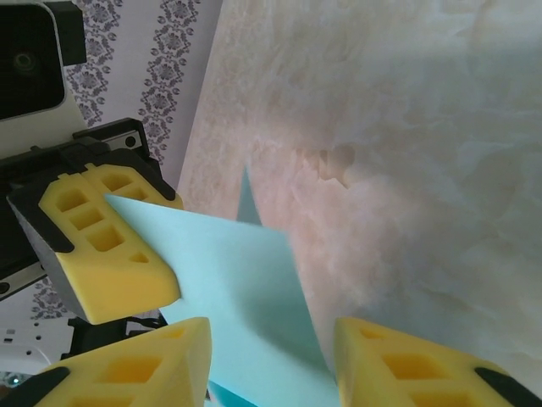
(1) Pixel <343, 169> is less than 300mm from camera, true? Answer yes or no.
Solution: Yes.
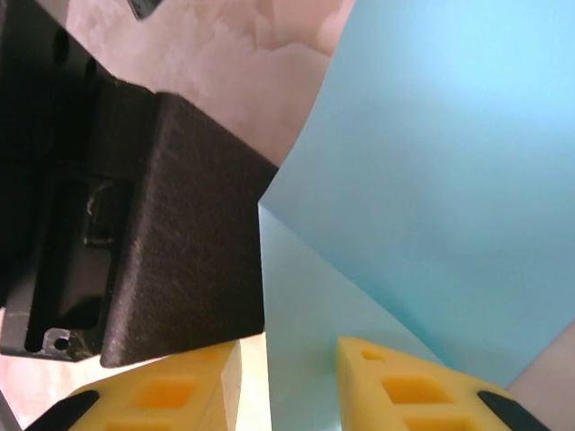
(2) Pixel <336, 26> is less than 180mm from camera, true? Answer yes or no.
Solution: Yes.
